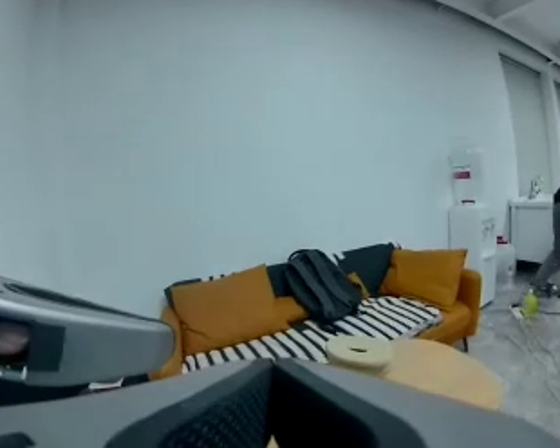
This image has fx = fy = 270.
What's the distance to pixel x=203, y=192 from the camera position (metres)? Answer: 1.480 metres.
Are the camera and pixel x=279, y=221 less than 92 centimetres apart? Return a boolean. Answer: False
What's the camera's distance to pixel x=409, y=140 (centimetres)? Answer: 189.4 centimetres.
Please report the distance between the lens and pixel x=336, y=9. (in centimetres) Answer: 168.0 centimetres.
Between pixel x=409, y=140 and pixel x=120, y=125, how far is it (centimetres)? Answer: 193.3 centimetres.
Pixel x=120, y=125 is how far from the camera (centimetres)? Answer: 132.2 centimetres.
